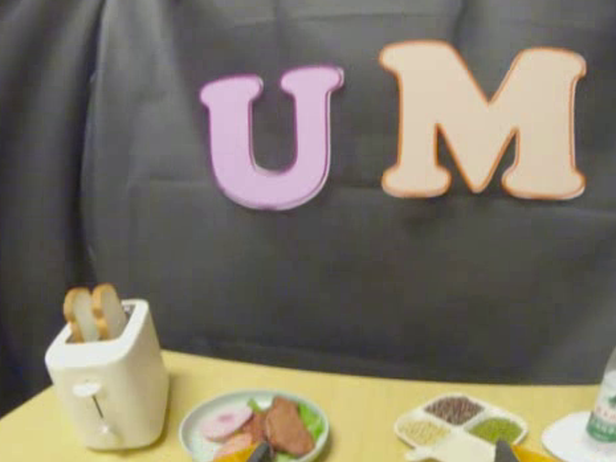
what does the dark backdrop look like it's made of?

it looks like some kind of fabric, with creases and folds in it.

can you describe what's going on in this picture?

a light yellow table is set up in front of a dark backdrop with a big purple u and a peach m on it. on the table there's a toaster with bread sticking out, a plate of food, and a divided dish with what look like grains or seeds. part of a bottle shows at the right edge, and bits of the gripper peek in at the bottom.

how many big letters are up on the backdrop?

two

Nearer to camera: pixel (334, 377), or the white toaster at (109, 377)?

the white toaster at (109, 377)

